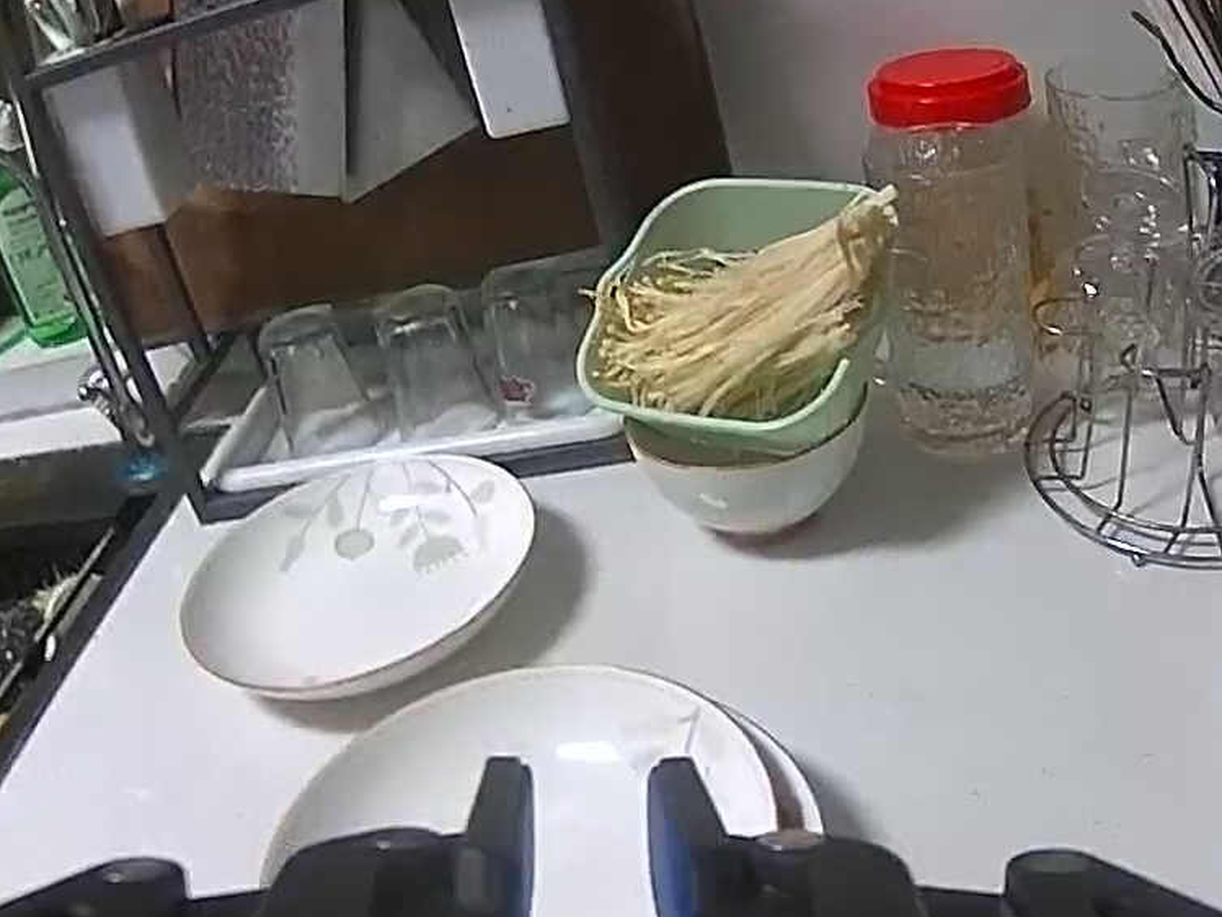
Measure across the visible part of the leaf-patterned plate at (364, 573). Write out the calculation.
True size ≈ 18.5 cm
Opposite edges: (184, 638), (533, 521)
Size in the image = √((533 - 184)² + (638 - 521)²) = 368 px
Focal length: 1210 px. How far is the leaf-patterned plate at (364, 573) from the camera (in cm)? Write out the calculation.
Distance = focal length · true size / size in the image = 1210 · 18.5 / 368 = 60.8 cm
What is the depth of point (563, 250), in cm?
69.6
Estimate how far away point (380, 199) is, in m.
0.701
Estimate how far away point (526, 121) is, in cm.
58.0
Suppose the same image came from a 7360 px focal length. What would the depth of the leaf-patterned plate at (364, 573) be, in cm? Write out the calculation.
Distance = focal length · true size / size in the image = 7360 · 18.5 / 368 = 370.0 cm
